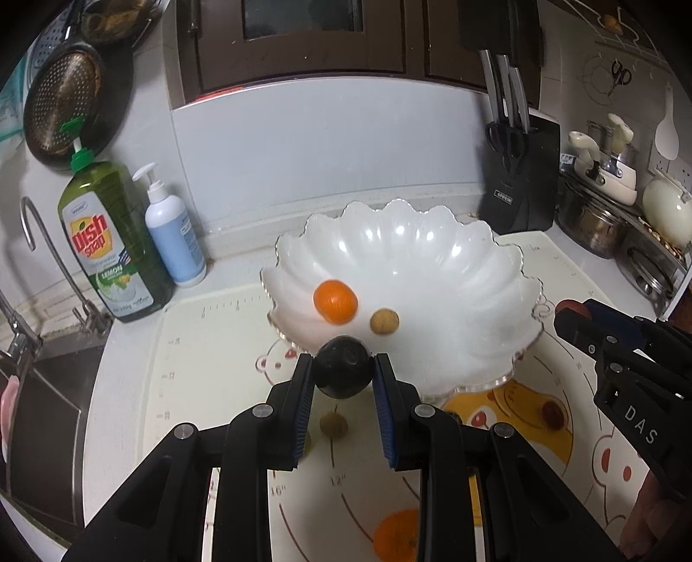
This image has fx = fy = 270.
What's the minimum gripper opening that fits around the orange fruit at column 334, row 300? Around 1.8 inches
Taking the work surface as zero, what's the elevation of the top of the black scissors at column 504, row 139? Around 7.7 inches
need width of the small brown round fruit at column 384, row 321 Around 1.1 inches
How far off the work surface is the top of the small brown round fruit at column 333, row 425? Around 0.8 inches
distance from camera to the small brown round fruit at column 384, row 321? Around 9.9 inches
